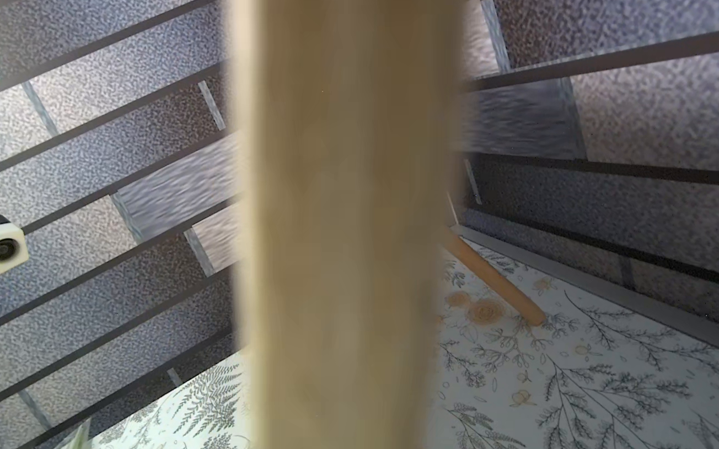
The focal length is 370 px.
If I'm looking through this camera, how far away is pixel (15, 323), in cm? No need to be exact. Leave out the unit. 47
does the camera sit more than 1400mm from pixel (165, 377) No
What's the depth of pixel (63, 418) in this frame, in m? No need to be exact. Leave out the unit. 0.53
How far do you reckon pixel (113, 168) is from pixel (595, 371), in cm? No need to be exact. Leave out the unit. 58
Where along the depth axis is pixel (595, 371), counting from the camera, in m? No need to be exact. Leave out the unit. 0.34
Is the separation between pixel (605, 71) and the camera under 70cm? Yes
